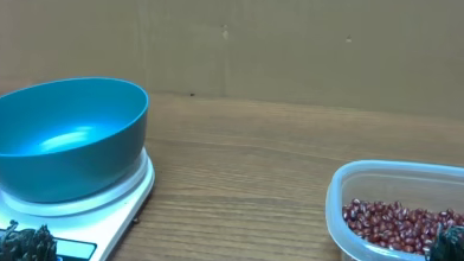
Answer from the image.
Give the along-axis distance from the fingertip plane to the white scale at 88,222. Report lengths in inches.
7.7
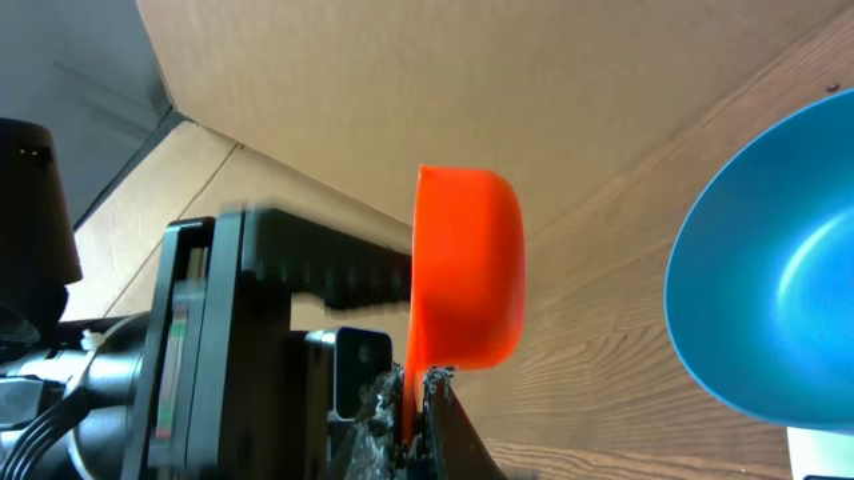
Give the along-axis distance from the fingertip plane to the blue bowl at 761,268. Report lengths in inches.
6.7
